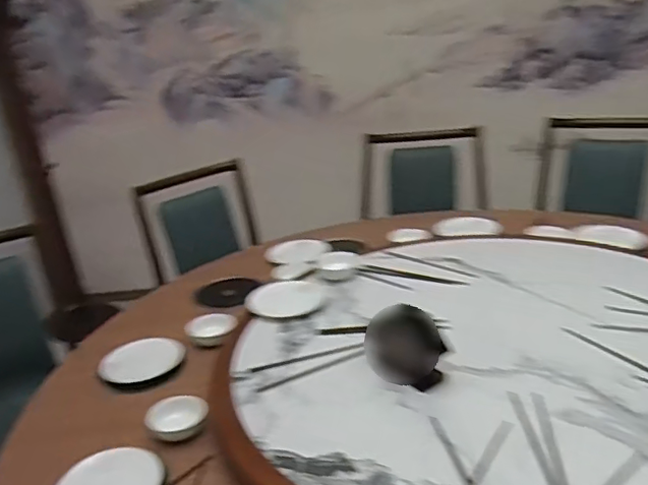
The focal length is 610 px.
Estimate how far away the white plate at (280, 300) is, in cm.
157.1
